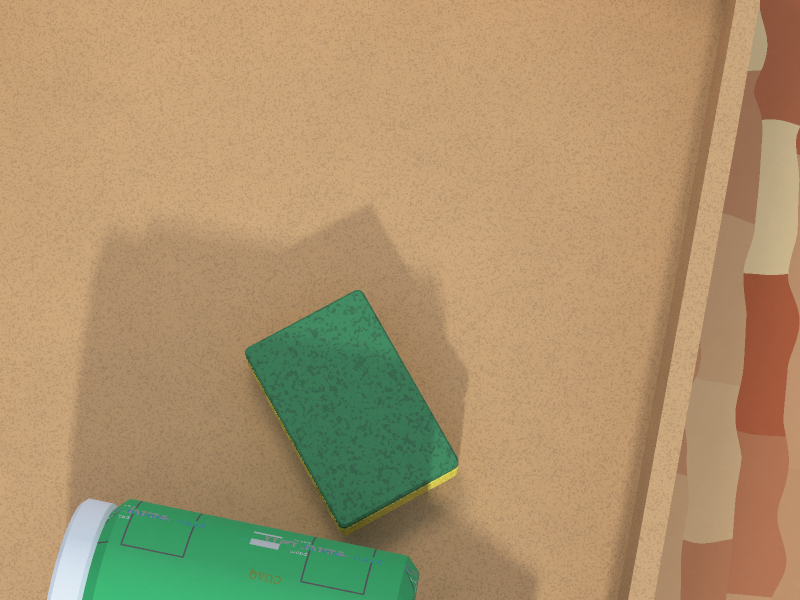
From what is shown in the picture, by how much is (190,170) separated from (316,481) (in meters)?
0.172

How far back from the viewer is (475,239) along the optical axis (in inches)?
42.40

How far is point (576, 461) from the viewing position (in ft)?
3.437

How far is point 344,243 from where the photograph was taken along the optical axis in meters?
1.077

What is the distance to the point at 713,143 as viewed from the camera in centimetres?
101.3

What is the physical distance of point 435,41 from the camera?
1.104 meters

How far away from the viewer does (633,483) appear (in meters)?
1.045

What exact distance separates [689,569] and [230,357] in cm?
23.6

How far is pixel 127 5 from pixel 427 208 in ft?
0.597

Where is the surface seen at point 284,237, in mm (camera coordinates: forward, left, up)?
(1077, 55, 30)

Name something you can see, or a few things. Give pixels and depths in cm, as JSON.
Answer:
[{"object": "sponge", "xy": [352, 412], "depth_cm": 102.9}]

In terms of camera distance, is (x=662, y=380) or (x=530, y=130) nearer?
(x=662, y=380)

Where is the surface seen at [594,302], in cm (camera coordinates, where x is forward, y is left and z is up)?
(106.8, -9.3, -0.1)

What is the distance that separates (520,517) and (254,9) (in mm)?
284

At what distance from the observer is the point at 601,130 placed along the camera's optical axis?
1.091 m

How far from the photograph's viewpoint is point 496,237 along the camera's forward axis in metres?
1.077

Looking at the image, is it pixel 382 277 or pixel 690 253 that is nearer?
pixel 690 253
